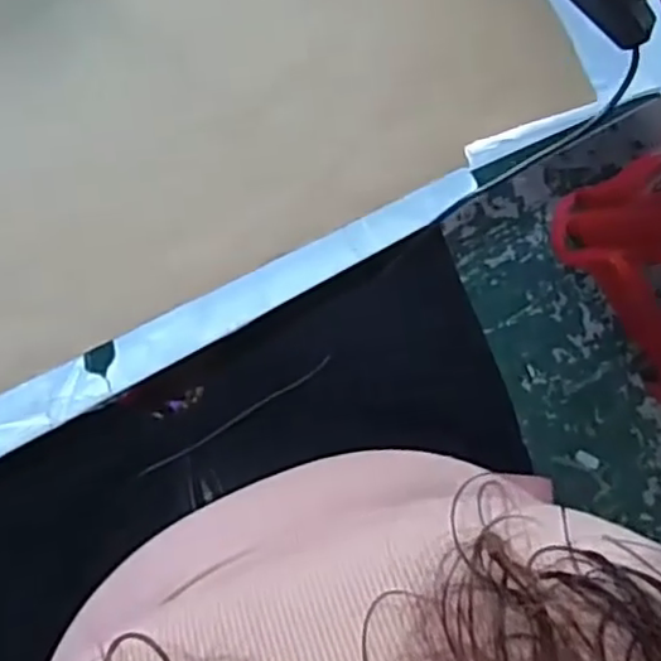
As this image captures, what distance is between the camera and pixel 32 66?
387 millimetres

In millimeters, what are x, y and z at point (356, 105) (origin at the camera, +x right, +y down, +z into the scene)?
(14, -126, 410)

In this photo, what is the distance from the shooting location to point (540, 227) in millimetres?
1190

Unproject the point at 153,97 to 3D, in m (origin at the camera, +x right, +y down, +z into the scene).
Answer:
(-0.097, -0.129, 0.404)

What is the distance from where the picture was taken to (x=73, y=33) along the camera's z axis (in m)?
0.39

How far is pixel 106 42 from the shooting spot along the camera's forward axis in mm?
390

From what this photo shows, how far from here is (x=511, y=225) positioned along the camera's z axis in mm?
1183

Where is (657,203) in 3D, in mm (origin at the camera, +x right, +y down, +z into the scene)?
(443, -180, 1047)

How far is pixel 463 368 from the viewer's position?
1.913 ft

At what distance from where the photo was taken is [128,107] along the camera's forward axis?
1.330 feet

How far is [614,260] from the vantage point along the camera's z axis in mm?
1117

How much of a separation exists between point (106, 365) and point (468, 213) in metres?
0.86

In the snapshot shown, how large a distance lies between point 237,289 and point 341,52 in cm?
14.0

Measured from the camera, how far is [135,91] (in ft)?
1.32
